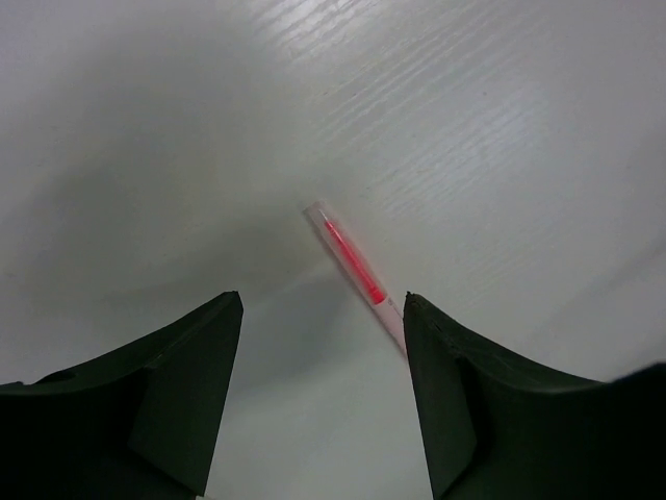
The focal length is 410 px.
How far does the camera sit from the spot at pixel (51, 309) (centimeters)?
16.4 cm.

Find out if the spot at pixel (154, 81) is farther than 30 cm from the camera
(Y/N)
N.

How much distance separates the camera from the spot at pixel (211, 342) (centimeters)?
11.6 cm.

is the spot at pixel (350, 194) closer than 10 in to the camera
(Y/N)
Y.

